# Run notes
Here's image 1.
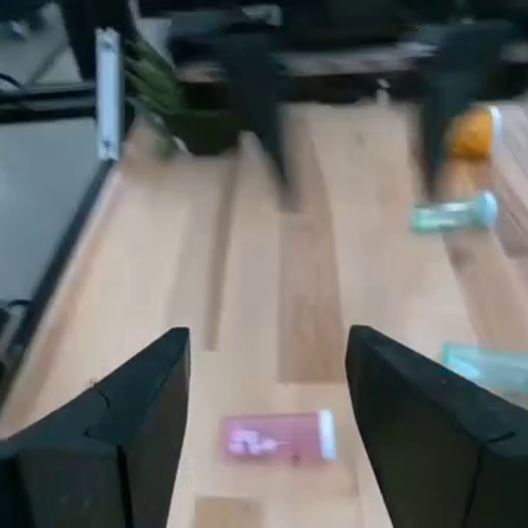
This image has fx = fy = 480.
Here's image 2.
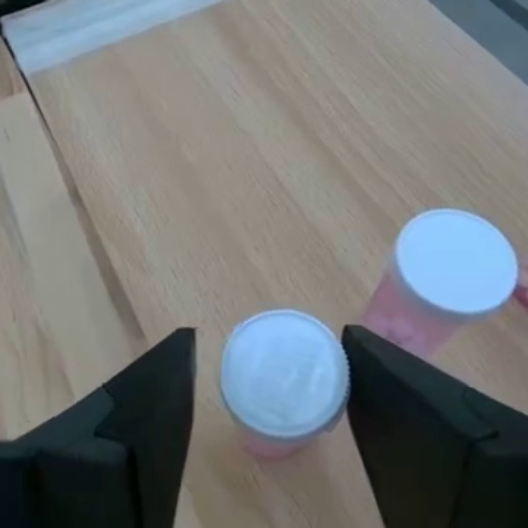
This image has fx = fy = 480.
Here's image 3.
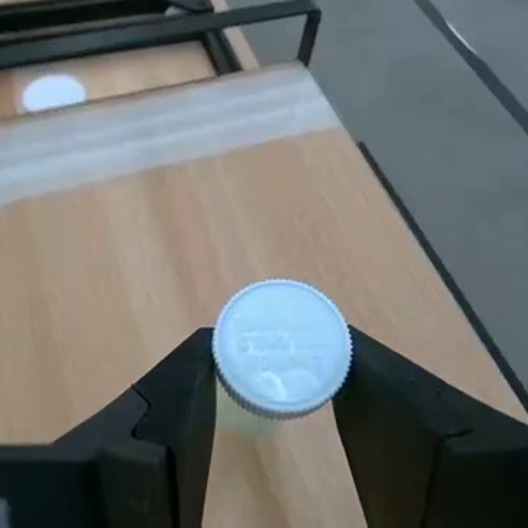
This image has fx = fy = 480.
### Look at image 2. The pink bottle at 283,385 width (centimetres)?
2.6 cm

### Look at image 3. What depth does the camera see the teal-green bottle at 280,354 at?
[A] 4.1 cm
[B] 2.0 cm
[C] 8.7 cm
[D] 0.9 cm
[C] 8.7 cm

